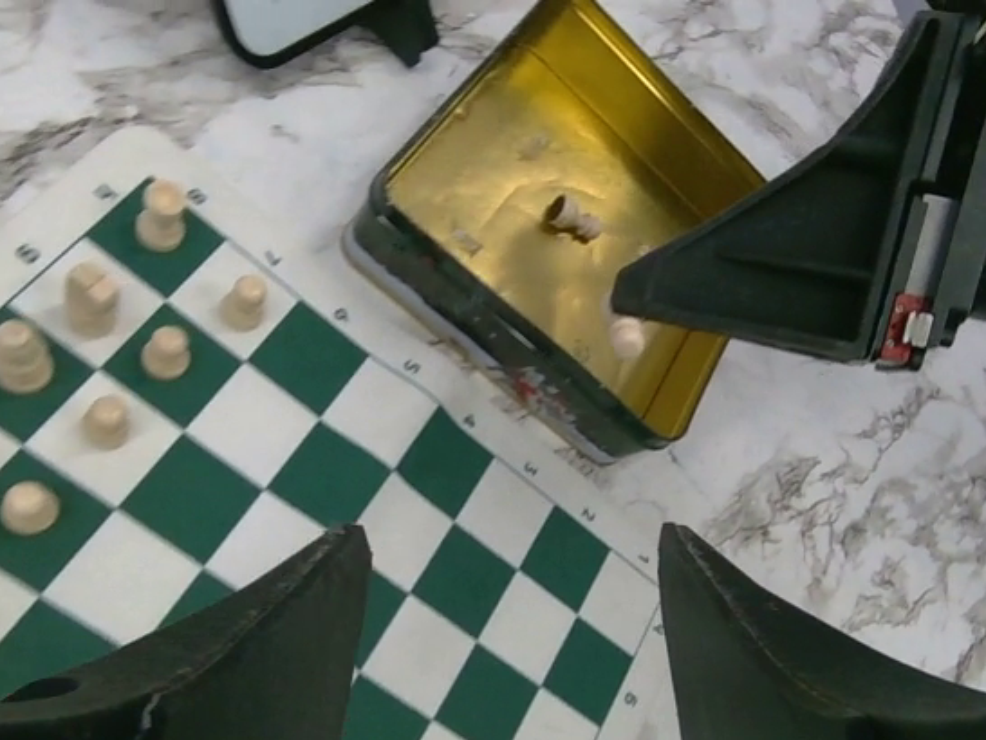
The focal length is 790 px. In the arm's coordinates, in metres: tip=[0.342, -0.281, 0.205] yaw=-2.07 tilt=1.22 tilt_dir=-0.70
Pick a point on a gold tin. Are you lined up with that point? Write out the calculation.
Gold tin: at (571, 125)
Where the gripper would land if lowered straight down: (298, 614)
Gap right in the image ≈ 0.118 m
Gap up in the image ≈ 0.262 m
Image right, in the arm's axes = (cos(yaw), sin(yaw)) = (cos(-2.07), sin(-2.07)) = (-0.479, -0.878)
Image up, in the arm's axes = (-sin(yaw), cos(yaw)) = (0.878, -0.479)
Move = gap right × image right + gap up × image up = 0.118 × (-0.479, -0.878) + 0.262 × (0.878, -0.479) = (0.174, -0.229) m
New position = tip + move = (0.342, -0.281) + (0.174, -0.229) = (0.516, -0.510) m
Length of the move = √(0.174² + (-0.229)²) = 0.288 m
Lined up (within 0.02 m)? 0.288 ≥ 0.02, so no
